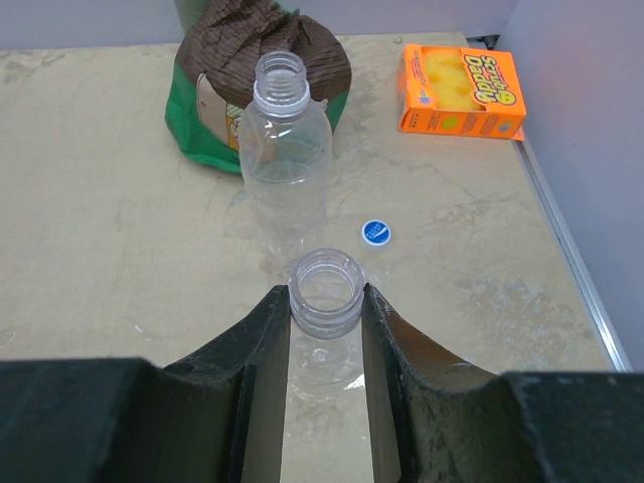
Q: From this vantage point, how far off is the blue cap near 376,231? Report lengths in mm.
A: Maybe 393 millimeters.
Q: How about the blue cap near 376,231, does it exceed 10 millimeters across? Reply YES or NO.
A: YES
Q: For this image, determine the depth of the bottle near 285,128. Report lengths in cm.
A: The camera is 23.1 centimeters from the bottle near 285,128.
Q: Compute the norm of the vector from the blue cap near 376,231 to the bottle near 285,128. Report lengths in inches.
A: I get 7.3 inches.
